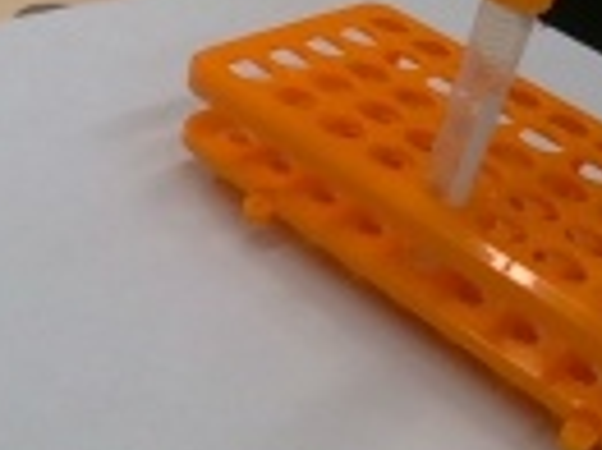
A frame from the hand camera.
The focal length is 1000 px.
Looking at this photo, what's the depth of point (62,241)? 34.4 cm
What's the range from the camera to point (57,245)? 34.2 cm
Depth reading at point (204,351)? 31.8 cm
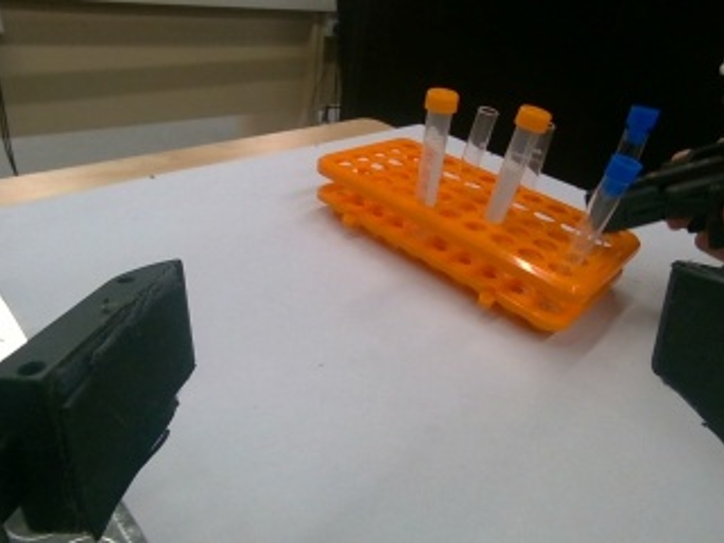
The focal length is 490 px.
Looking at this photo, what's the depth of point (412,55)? 146.6 cm
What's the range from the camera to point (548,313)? 31.7 cm
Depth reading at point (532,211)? 38.5 cm
